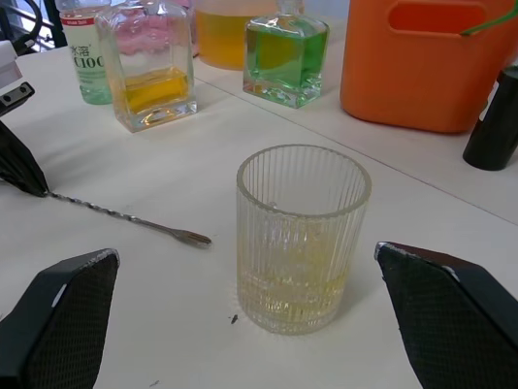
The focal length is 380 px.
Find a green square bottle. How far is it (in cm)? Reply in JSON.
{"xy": [287, 41], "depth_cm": 42.3}
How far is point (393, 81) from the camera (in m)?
0.38
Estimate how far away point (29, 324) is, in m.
0.06
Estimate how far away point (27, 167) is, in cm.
32.9
